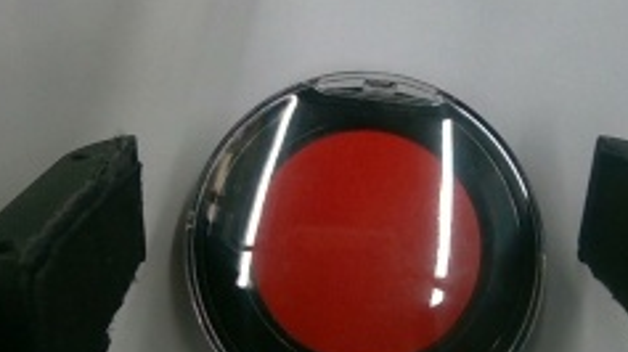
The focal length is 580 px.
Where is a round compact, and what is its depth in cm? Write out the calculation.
Location: (361, 252)
Endpoints: (189, 254), (541, 254)
Apparent size = 541 - 189 = 352 px
Physical size ~ 6.3 cm
Distance = focal length * physical size / apparent size = 580 * 6.3 / 352 = 10.4 cm
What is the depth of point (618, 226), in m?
0.084
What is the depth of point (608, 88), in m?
0.118
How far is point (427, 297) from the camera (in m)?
0.099
